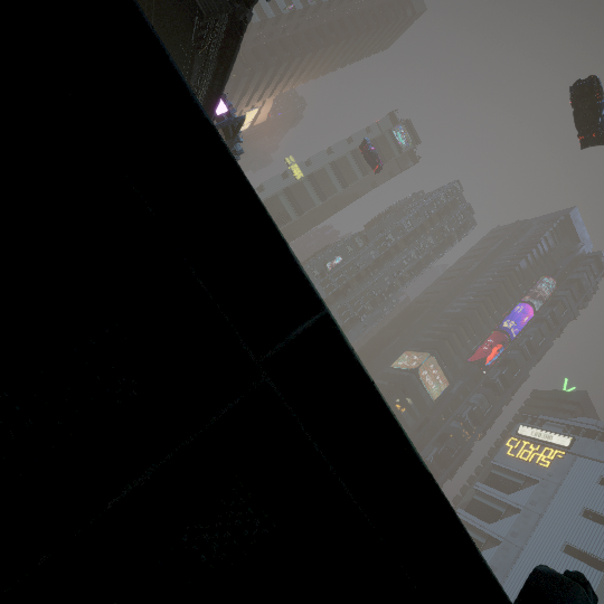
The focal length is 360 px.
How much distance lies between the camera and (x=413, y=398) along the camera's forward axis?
72.5 meters

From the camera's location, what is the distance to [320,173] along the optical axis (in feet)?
228

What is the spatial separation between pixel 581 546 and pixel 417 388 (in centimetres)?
3400

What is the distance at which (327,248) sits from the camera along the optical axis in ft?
244

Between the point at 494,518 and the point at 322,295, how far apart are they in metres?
45.9

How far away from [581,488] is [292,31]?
88969 mm

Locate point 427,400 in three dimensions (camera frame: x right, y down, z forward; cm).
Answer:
(2692, 2105, 7421)

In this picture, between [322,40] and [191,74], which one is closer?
[191,74]

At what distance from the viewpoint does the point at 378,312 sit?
233ft

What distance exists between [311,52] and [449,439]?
256 ft

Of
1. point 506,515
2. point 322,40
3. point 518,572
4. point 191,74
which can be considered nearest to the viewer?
point 191,74

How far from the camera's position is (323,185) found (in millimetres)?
69581

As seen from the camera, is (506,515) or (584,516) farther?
(506,515)

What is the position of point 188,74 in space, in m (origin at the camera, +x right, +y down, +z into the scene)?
(-4.04, -8.19, 13.29)

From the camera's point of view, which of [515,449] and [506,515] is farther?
[515,449]

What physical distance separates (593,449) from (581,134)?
54862mm

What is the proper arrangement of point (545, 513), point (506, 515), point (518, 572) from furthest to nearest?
1. point (506, 515)
2. point (545, 513)
3. point (518, 572)

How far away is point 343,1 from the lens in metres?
65.7

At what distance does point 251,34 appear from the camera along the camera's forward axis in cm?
5856

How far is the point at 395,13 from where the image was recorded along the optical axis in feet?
253

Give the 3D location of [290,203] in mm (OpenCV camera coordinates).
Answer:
(-1882, -18073, 66229)

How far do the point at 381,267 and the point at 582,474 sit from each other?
47255 mm

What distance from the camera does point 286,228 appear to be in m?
68.6
